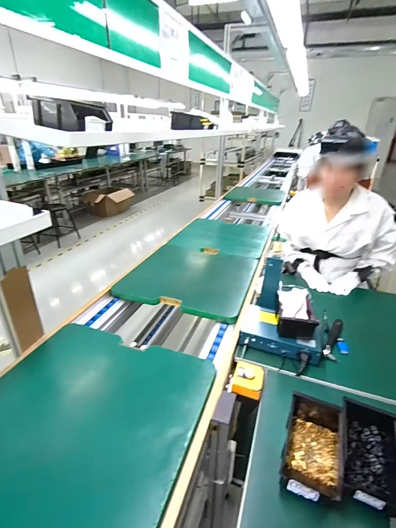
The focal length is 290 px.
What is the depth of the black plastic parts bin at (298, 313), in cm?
88.2
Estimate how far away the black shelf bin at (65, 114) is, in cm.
66.0
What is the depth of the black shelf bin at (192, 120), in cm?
132.6
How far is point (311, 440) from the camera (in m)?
0.552
